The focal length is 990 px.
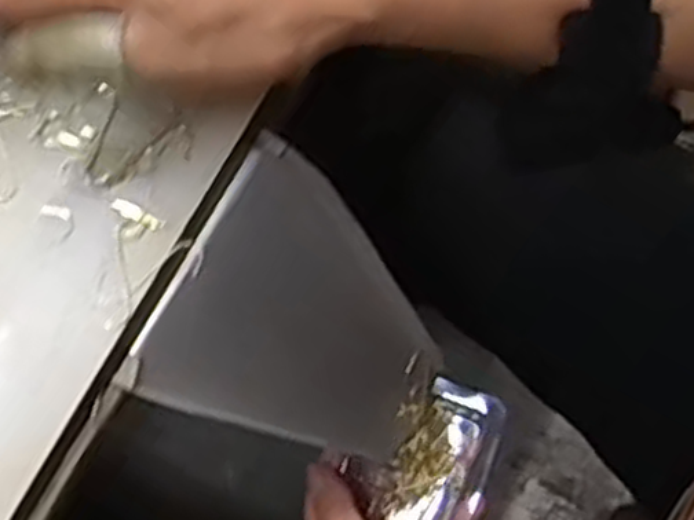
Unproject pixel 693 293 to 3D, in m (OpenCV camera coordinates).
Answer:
(0.219, 0.021, 0.624)

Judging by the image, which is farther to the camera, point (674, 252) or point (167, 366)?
point (674, 252)

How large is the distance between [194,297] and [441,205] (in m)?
0.28

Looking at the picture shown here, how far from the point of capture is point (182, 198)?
38.5 cm

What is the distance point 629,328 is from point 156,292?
0.36m

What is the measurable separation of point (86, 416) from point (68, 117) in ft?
0.38

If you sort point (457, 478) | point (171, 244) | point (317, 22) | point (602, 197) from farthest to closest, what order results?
point (602, 197), point (457, 478), point (171, 244), point (317, 22)

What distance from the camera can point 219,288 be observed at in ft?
1.34

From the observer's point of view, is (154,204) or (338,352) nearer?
(154,204)

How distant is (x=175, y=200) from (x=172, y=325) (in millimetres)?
50

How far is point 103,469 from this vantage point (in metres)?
0.64

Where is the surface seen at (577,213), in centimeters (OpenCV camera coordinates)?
(14.6, -2.9, 62.5)

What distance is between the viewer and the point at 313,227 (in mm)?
432

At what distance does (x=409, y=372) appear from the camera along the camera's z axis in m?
0.49

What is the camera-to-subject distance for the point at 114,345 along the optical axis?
37.7cm

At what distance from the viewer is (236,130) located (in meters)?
0.39

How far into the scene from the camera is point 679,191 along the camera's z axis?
0.60 m

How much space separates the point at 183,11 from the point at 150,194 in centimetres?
8.3

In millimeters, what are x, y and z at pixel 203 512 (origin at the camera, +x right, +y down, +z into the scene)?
(-95, 167, 652)

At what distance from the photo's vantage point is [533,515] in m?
1.08

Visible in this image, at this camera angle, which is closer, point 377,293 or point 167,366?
point 167,366

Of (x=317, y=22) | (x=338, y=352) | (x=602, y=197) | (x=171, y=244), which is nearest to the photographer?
(x=317, y=22)

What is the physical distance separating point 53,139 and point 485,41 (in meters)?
0.17
